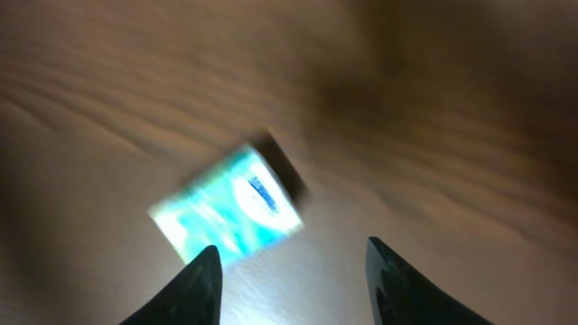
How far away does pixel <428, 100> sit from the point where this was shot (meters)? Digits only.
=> 0.197
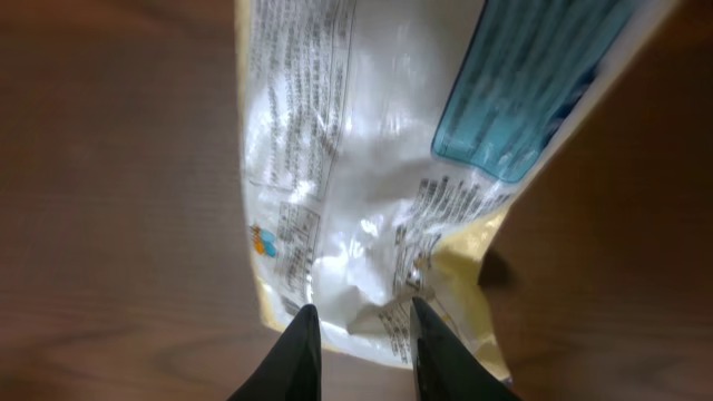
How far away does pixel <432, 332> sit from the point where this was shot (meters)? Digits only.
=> 0.073
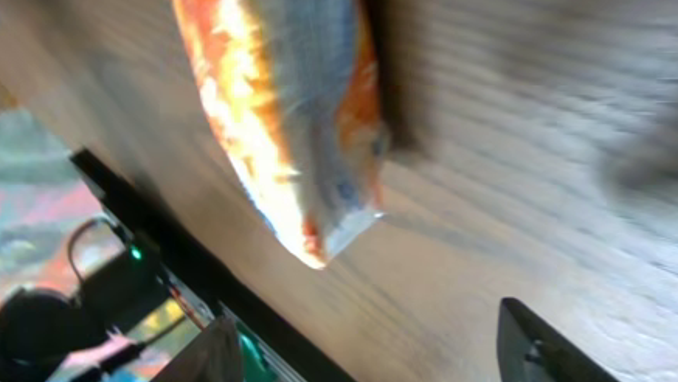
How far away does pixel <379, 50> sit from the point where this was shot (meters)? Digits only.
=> 0.116
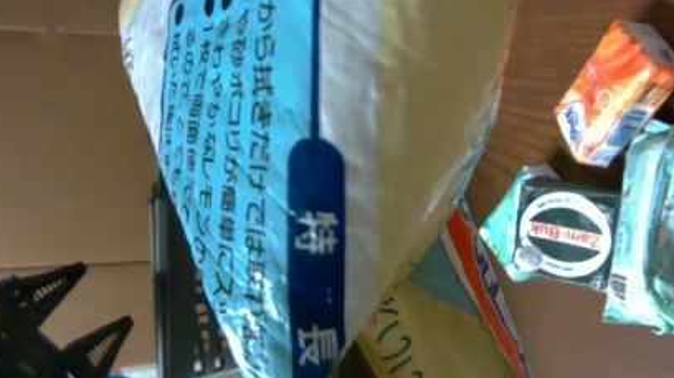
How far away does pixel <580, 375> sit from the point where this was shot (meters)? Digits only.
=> 0.388
